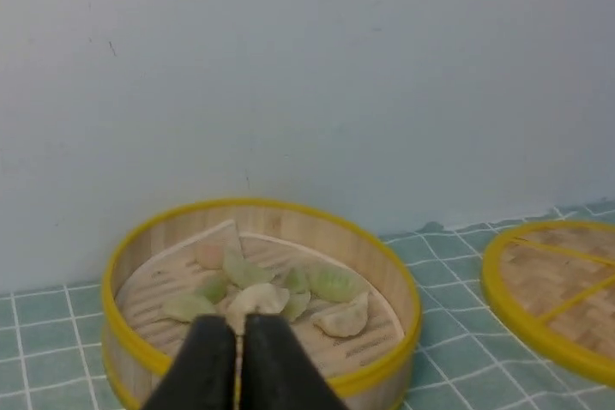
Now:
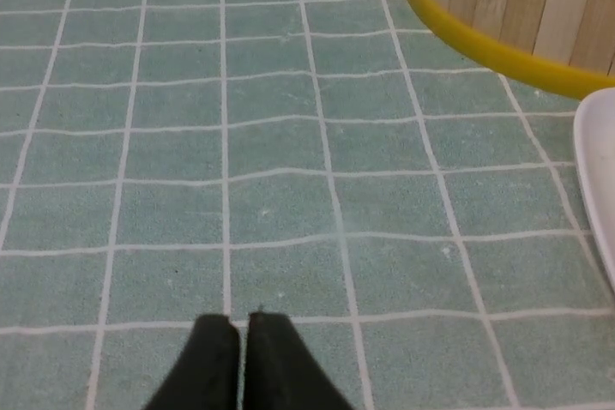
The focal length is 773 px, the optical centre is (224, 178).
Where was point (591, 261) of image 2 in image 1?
out of view
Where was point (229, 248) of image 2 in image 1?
out of view
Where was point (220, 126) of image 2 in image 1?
out of view
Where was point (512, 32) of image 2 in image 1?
out of view
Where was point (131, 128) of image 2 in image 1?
out of view
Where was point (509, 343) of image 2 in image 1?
out of view
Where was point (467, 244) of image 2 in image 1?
out of view
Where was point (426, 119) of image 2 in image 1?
out of view
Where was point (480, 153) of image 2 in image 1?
out of view
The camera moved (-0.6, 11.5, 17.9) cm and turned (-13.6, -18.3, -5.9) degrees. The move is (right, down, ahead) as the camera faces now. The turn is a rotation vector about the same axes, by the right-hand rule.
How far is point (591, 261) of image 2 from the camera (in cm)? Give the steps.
Match in image 1: out of view, so can't triangulate
Estimated depth ≈ 30.2 cm
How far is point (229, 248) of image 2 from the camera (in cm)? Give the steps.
Match in image 1: out of view, so can't triangulate
Estimated depth ≈ 31.5 cm
